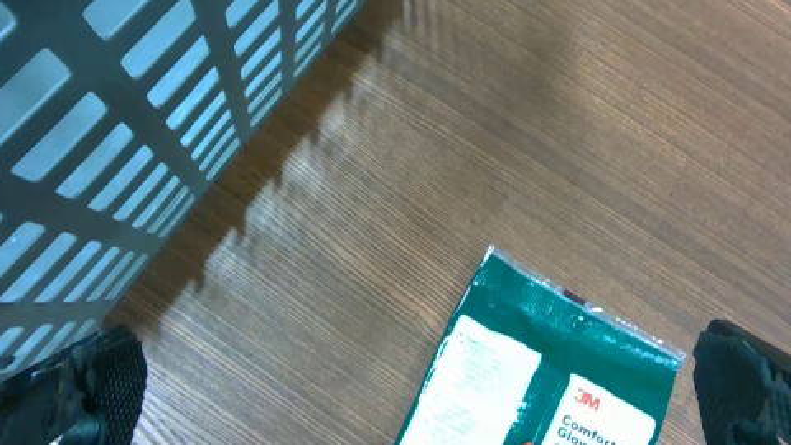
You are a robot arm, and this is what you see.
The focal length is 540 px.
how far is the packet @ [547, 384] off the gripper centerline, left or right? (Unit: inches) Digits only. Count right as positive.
2.8
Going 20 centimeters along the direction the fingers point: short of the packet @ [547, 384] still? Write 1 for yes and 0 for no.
0
